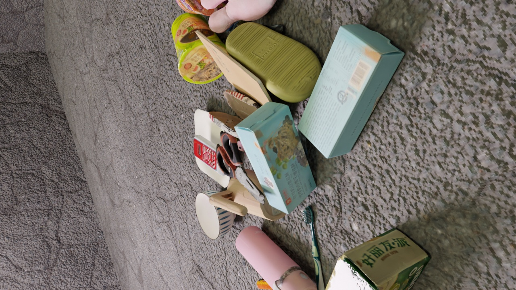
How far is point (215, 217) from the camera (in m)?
0.852
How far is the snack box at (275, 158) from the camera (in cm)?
59.2
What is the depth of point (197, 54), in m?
0.721
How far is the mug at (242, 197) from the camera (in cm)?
69.5
